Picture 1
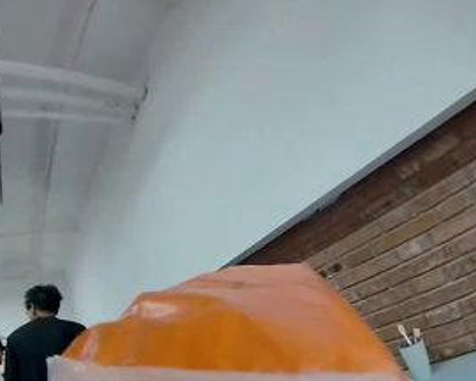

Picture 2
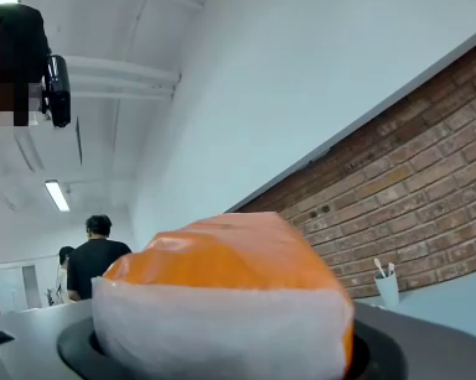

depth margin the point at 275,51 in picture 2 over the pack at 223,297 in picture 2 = 0.746 m
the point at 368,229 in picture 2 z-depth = 0.677 m
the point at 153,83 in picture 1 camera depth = 1.791 m
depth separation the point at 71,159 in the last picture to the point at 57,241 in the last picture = 0.753 m
